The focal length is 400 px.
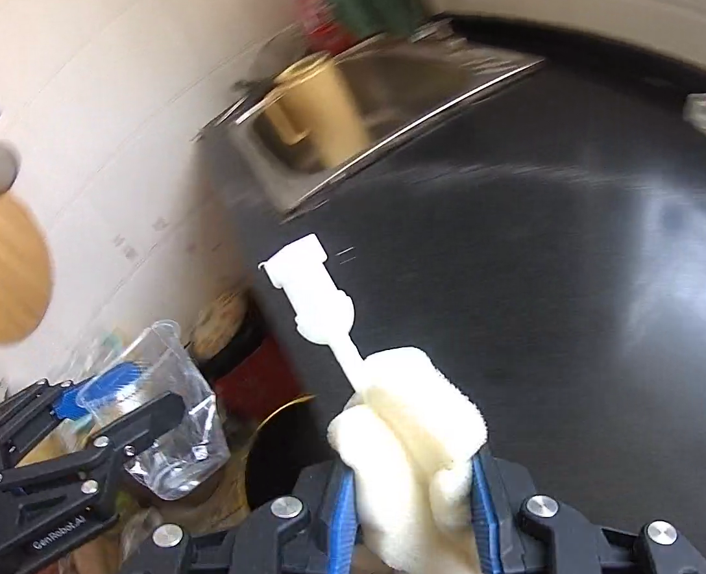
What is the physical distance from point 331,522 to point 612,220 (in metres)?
0.284

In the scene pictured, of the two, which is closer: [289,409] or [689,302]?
[689,302]

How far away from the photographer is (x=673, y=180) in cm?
24.4

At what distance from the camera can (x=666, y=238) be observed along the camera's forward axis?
8.63 inches

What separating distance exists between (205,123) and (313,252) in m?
0.988

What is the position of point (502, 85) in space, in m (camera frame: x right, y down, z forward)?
(0.176, -0.261, 0.432)

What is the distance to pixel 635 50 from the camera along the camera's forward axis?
0.332 metres

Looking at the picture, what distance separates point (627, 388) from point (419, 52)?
63.3 cm

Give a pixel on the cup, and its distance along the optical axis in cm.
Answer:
[180, 430], 17.5 cm

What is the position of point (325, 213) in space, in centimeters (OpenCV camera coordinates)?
(-2.9, -7.5, 40.6)

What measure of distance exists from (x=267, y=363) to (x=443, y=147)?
2.882ft

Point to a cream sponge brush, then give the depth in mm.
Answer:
(413,430), 99 mm

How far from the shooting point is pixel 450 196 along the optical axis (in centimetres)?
33.9

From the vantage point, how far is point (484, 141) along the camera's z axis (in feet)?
1.217

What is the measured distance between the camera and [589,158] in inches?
11.71

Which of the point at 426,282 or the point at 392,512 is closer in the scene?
the point at 392,512

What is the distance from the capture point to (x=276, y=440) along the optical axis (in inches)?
24.85

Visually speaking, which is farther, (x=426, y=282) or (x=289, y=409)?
(x=289, y=409)

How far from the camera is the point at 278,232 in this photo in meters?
0.427
